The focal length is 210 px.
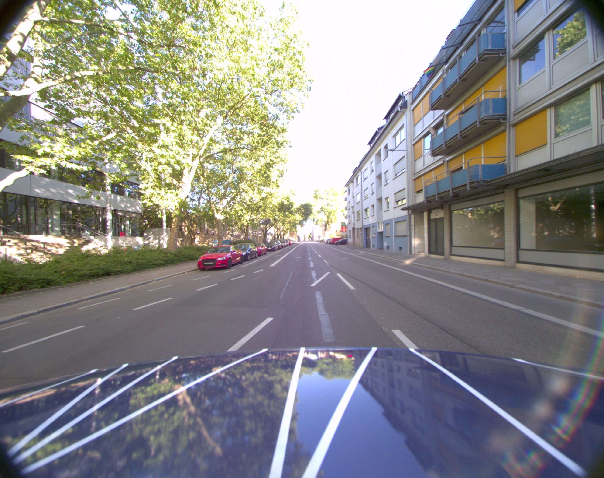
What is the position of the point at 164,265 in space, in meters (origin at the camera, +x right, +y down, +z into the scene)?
(-8.50, 1.45, 13.01)

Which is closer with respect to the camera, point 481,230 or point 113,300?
point 113,300

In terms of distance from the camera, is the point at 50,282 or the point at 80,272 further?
the point at 80,272

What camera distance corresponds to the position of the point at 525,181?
7.99 metres

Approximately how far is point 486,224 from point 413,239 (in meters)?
4.95

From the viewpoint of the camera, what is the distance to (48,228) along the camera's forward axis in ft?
58.8

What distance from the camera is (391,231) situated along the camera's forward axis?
21582 millimetres

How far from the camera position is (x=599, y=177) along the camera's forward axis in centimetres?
631

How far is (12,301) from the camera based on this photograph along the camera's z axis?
6.20m

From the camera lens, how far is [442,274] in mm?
9916

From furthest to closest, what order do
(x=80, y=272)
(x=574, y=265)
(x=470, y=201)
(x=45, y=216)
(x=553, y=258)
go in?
(x=45, y=216)
(x=470, y=201)
(x=80, y=272)
(x=553, y=258)
(x=574, y=265)

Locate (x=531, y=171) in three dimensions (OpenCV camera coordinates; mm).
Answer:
(7793, -2368, 7252)

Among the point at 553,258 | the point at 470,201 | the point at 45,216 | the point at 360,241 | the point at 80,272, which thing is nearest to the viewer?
the point at 553,258

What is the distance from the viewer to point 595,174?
6.41 metres

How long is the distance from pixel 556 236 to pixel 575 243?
1182 millimetres

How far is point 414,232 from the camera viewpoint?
16873 millimetres

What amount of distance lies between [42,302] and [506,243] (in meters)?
16.9

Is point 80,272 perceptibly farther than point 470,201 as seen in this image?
No

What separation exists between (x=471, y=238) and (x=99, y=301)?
17.8 metres

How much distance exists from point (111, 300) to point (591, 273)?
1515cm

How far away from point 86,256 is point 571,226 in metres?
26.2

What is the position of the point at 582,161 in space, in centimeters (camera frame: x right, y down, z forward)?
(769, -220, 584)

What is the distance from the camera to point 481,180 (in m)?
9.05
